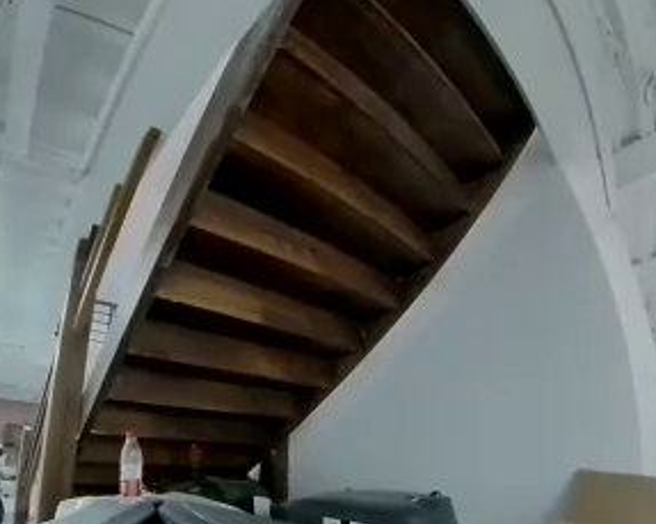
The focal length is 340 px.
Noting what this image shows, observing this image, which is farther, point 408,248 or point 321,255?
point 408,248

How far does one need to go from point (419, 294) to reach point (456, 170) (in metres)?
0.588

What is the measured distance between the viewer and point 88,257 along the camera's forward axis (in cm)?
147.6

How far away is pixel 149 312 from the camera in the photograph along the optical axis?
3.795ft

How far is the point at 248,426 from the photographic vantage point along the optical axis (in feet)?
6.044

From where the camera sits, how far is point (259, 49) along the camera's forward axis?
85.9cm

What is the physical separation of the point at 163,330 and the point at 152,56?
97.3cm

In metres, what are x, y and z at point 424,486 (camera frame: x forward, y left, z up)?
(1.467, -0.508, -0.961)

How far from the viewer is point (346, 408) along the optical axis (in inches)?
72.18

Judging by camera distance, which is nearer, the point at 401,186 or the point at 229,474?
the point at 401,186

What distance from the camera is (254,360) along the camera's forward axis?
1.524 meters

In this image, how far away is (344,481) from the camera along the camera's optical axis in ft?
5.518

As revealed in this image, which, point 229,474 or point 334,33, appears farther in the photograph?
point 229,474

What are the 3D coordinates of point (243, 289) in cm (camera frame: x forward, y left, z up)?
(132.7, 31.8, -10.2)

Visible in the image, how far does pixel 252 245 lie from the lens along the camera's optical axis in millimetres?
1139

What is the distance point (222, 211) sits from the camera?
1.088 m

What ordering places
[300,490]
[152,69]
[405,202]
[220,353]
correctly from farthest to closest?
[300,490], [405,202], [220,353], [152,69]

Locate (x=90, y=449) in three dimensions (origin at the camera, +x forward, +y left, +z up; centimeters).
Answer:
(124.7, 110.4, -92.8)

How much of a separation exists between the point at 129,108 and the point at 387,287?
134.3 centimetres

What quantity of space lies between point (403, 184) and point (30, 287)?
271.1 centimetres

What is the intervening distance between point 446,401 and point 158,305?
1.317m

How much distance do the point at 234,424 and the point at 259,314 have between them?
849mm

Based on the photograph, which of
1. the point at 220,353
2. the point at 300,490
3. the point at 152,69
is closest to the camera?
the point at 152,69
